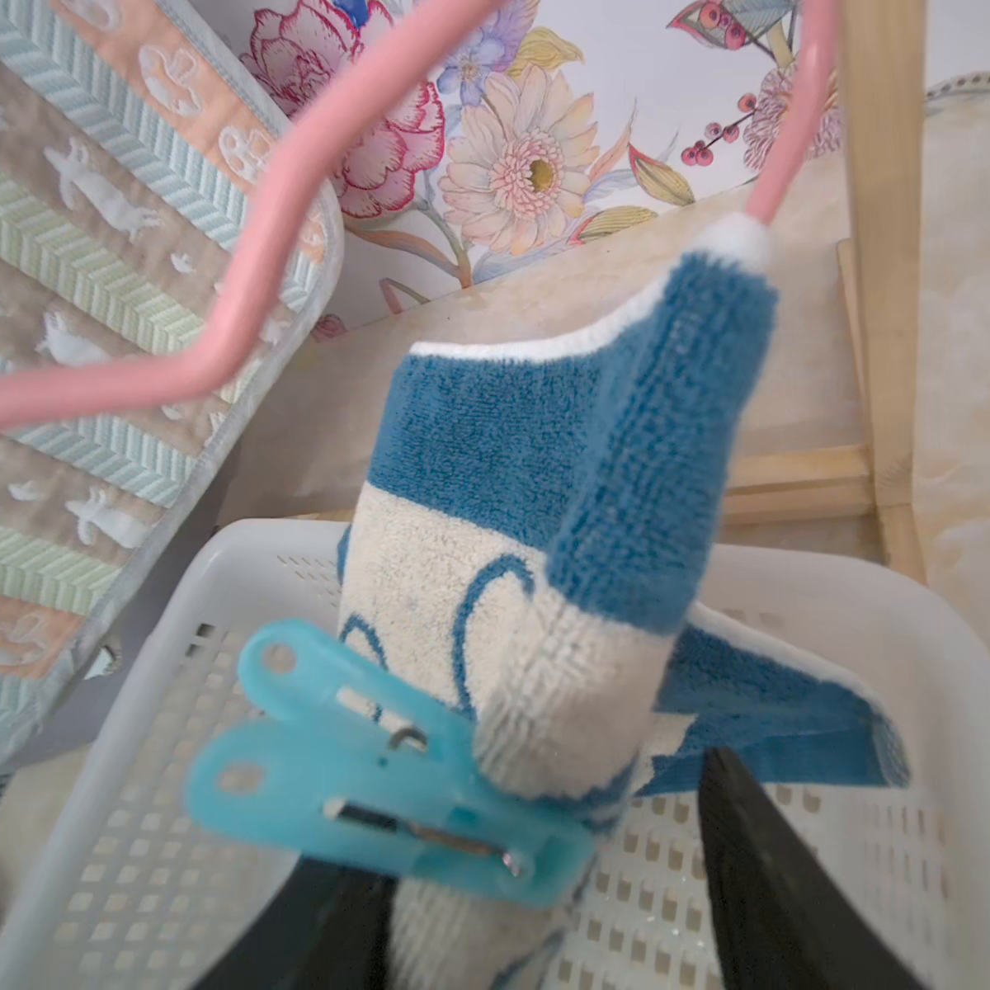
In the left-right direction, the white basket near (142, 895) is displaced from the claw by 19.8 centimeters left.
In the gripper frame, the vertical correction needed to align with the white basket is 19.6 centimeters down.
In this image, the depth of the white basket is roughly 26.3 centimeters.
